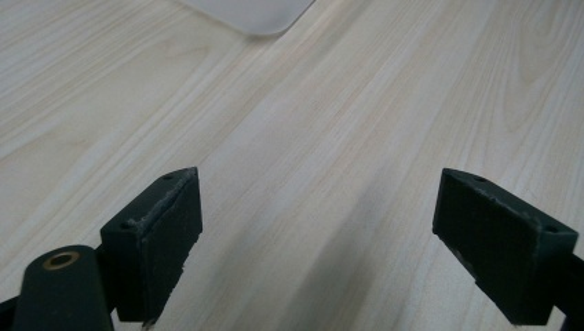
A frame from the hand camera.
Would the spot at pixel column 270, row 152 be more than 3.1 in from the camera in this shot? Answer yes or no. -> yes
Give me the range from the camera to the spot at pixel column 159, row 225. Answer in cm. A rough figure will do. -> 7 cm
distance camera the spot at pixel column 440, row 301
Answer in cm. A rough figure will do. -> 12 cm
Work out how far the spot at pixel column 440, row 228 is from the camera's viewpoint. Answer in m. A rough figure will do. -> 0.10 m
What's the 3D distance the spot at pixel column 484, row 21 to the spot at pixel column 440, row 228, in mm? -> 179 mm
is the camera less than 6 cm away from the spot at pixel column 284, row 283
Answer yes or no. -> no
